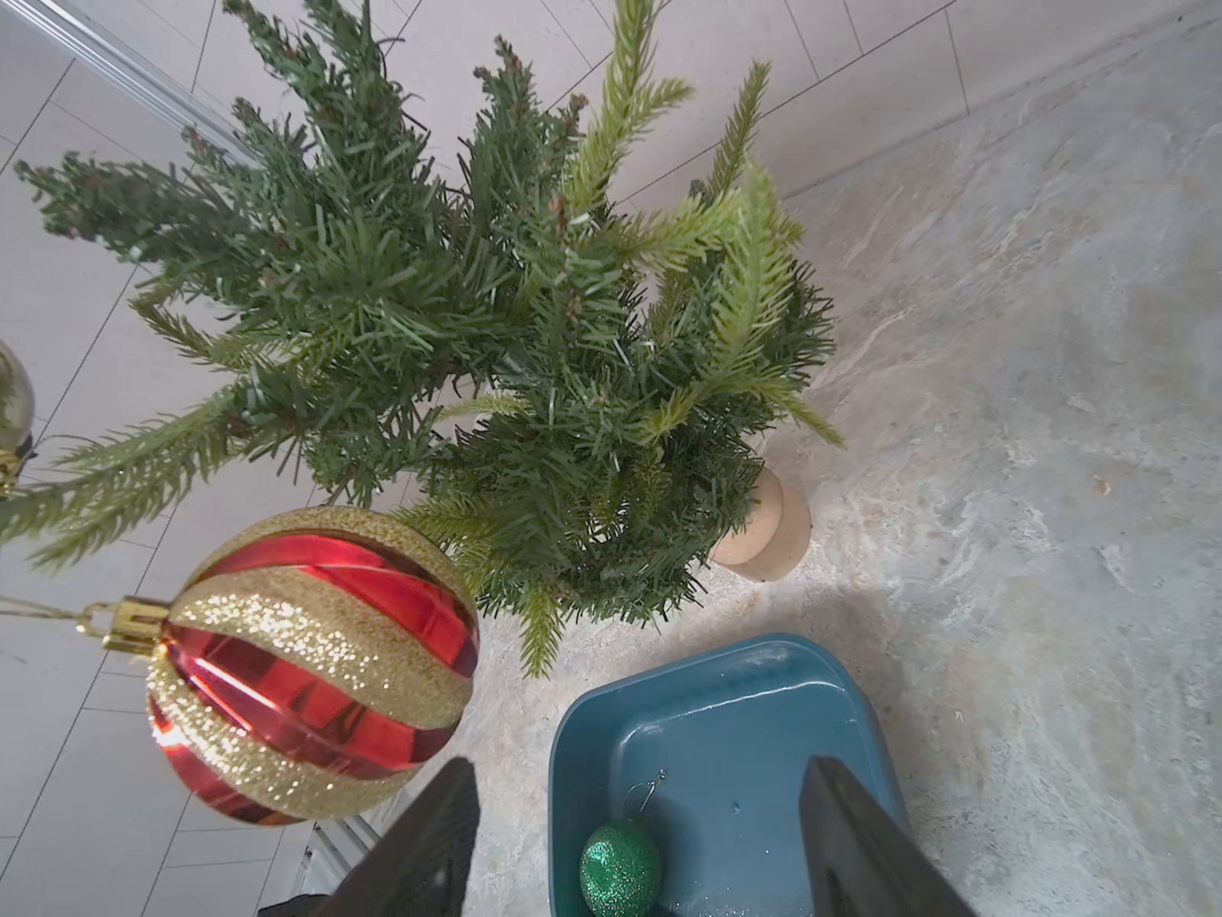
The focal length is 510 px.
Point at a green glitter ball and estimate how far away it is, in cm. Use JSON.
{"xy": [622, 857], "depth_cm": 35.7}
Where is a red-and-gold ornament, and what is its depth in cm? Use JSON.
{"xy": [311, 647], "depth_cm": 13.1}
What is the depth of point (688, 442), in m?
0.251
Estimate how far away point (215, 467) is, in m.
0.157
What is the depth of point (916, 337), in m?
0.392
